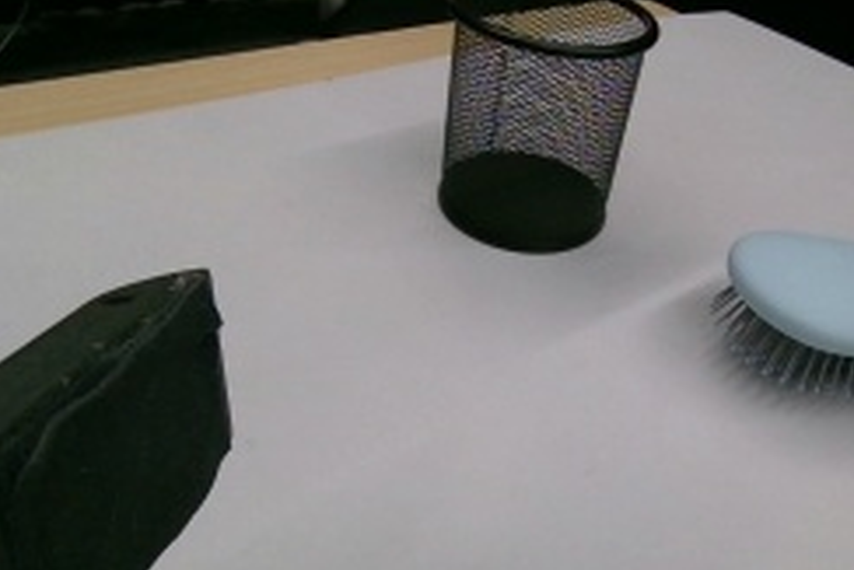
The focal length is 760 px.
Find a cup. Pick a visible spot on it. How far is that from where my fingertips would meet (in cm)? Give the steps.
Where the fingertips would meet: pixel (609, 310), depth ≈ 11.2 cm
Cup: pixel (551, 201), depth ≈ 33.3 cm
Ahead = object depth - fingertip depth = 33.3 - 11.2 = 22.1 cm
Right of the fingertips ≈ -0.6 cm
Down from the fingertips ≈ -4.4 cm
Distance = √(ahead² + right² + down²) = √(22.1² + (-0.6)² + (-4.4)²) = 22.5 cm
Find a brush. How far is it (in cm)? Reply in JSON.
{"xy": [845, 312], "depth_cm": 27.9}
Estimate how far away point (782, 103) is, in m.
0.534
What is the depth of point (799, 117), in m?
0.521
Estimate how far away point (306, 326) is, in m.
0.288
